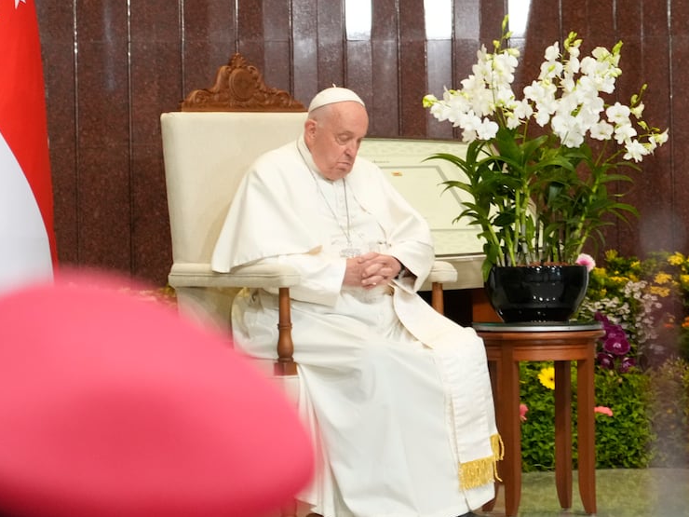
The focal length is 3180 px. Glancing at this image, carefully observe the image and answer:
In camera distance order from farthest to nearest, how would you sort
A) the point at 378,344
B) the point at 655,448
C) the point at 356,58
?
1. the point at 356,58
2. the point at 378,344
3. the point at 655,448

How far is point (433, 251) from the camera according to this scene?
12148mm

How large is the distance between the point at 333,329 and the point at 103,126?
6.12 metres

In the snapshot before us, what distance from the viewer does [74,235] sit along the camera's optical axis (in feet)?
56.6

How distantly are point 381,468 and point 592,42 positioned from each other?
7.38 meters

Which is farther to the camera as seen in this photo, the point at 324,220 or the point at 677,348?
the point at 324,220

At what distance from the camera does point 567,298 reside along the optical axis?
11.6 m

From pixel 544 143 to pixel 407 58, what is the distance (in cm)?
577

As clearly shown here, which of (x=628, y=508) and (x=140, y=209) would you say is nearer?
(x=628, y=508)

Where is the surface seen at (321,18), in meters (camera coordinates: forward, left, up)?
(17.61, 0.13, 1.33)

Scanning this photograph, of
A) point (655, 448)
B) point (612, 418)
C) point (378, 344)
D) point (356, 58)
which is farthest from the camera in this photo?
point (356, 58)

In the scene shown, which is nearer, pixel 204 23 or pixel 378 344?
pixel 378 344

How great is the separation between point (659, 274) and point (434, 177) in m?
1.79

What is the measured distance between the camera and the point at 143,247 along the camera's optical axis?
56.9ft

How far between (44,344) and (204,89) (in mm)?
11257

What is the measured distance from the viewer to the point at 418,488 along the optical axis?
11.1m

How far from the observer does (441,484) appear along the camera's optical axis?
11.2 metres

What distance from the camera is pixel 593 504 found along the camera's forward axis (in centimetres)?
1175

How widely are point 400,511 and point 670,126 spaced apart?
286 inches

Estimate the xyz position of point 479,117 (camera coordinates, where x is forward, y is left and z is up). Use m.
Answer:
(13.66, -0.58, 0.60)

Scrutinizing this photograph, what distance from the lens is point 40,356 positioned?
151cm

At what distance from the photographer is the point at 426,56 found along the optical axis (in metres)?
17.7

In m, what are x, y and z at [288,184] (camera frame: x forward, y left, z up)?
(11.89, 0.21, 0.28)
